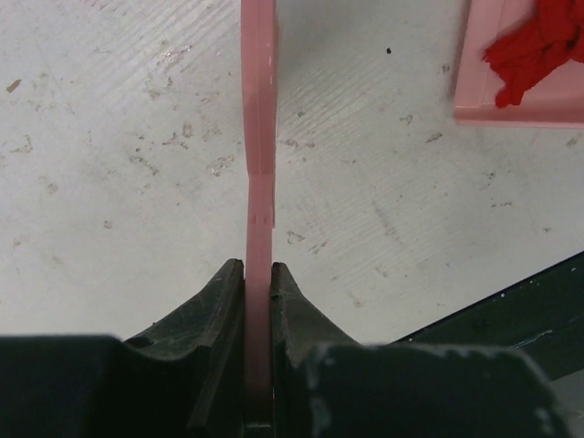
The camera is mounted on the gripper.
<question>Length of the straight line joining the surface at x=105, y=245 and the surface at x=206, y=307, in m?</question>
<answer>0.244</answer>
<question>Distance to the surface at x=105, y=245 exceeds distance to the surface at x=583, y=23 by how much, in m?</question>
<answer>0.074</answer>
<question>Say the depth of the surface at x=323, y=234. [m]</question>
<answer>0.307</answer>
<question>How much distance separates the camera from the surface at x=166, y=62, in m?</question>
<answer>0.242</answer>
